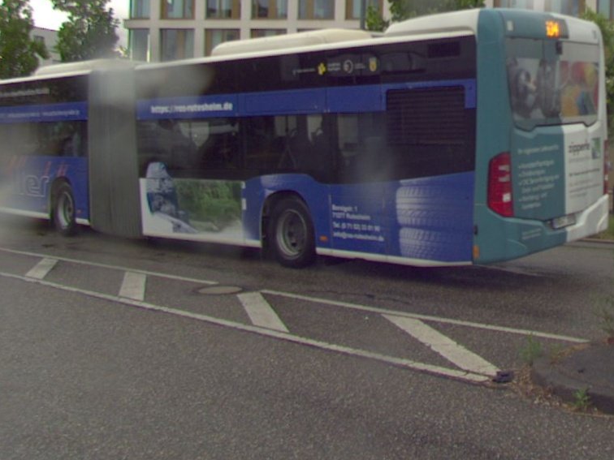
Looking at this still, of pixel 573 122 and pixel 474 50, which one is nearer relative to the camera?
pixel 573 122

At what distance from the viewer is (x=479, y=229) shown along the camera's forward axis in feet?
27.6

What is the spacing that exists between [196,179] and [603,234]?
602cm

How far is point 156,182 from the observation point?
12689mm

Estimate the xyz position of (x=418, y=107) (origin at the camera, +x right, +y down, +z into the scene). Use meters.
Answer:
(1.22, -1.30, 8.82)

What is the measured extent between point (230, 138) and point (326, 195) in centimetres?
510

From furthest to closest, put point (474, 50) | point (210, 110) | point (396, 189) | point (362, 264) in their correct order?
point (210, 110) > point (362, 264) > point (396, 189) > point (474, 50)

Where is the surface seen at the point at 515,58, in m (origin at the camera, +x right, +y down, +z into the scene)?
(2.09, -1.68, 7.88)

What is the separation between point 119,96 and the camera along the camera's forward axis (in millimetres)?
13339

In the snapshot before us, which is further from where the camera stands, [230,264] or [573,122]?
[230,264]

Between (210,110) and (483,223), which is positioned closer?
(483,223)

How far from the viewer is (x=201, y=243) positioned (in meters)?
12.0

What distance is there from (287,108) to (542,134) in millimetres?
3727

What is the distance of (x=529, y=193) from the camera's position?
7915 mm

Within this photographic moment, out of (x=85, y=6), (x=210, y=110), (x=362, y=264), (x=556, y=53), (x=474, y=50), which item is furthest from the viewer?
(x=85, y=6)

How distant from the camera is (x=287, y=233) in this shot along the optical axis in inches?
419

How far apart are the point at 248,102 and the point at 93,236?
465 cm

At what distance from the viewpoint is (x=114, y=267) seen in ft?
37.9

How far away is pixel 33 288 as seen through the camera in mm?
9832

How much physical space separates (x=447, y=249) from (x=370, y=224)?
1.13m

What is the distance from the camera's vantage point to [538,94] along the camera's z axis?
25.3 feet

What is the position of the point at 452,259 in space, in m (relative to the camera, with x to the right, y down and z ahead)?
(1.58, 0.32, 8.77)

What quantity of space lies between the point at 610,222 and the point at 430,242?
1977 mm
